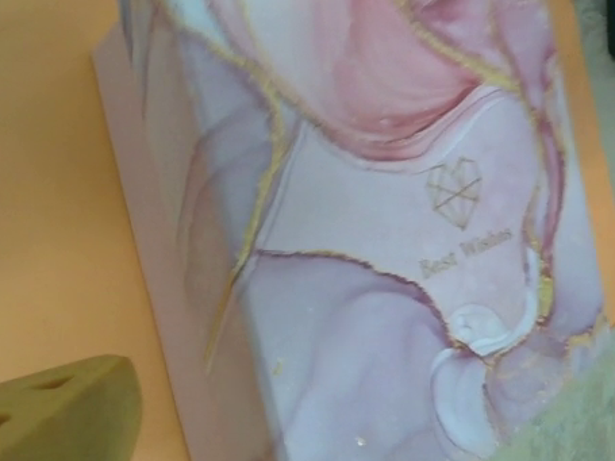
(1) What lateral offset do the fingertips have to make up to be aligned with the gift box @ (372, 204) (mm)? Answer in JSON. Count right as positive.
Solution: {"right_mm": -2}
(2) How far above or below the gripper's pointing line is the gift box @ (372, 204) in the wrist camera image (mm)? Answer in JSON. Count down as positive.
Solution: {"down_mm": -6}
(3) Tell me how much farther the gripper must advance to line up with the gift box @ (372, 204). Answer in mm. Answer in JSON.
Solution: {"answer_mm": 52}
